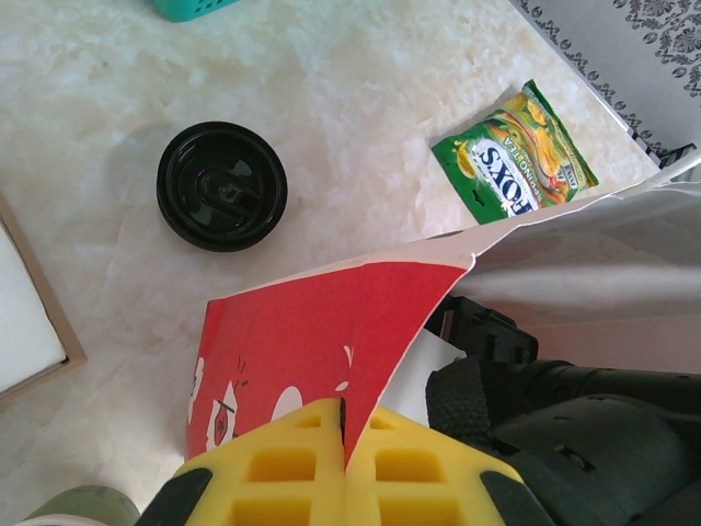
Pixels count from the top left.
Prompt: If you cropped inward from the left edge of this photo, which would be cut off first, the snack packet at column 517, row 163 or the lid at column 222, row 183?
Response: The lid

Prompt: If you stood facing the lens, would the lid be on your right compared to the snack packet at column 517, row 163?
Response: Yes

